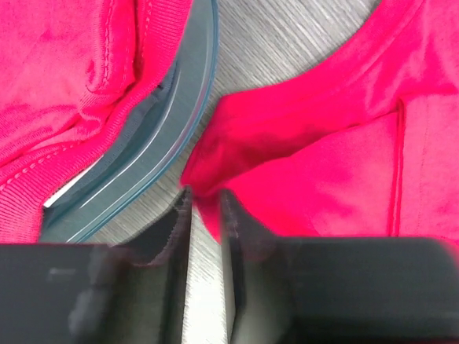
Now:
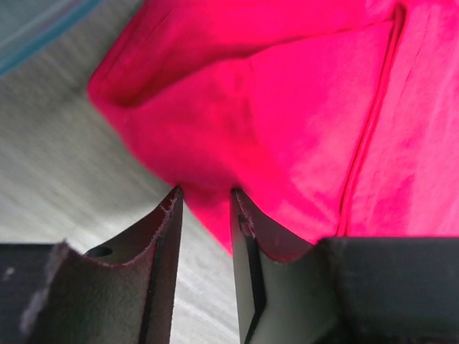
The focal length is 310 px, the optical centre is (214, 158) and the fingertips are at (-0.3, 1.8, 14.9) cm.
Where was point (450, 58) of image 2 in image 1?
out of view
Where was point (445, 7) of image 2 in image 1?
[443, 95]
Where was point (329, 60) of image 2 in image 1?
[345, 149]
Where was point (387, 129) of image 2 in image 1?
[414, 198]
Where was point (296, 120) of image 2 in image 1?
[322, 197]
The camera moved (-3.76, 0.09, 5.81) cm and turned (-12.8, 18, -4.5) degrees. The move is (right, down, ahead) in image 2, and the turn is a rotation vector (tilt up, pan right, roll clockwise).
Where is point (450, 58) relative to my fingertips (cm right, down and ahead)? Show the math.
In image 1: out of view, so can't triangulate
Depth by eye ≈ 18.5 cm
Right of the camera ≈ 14.3 cm
Down from the camera ≈ -6.1 cm
Offset = (right, down, depth) - fingertips = (14.3, -6.1, 18.5) - (-0.3, 1.8, 14.9) = (14.6, -7.9, 3.6) cm
Between the fingers? no
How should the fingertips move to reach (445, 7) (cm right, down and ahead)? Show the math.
In image 1: (443, 95)
Lens distortion: small
Corrected for the turn = (443, 95) rotated by (12.8, -18, 4.5) degrees = (332, 48)
Disparity in x = 332 - 445 = -113 px
Pixels from centre = 332 - 214 = 118 px
Depth = (focal length · move right - pixels from centre · move ahead) / disparity = (310 · (-3.76) - 118 · 5.81) / (-113) = (-1165.6 - 685.58) / (-113) = -1851.18 / (-113) = 16.4 cm
Right of the camera ≈ 12.4 cm
Down from the camera ≈ -8.2 cm
Offset = (right, down, depth) - fingertips = (12.4, -8.2, 16.4) - (-0.3, 1.8, 14.9) = (12.7, -10.0, 1.5) cm
Between the fingers? no
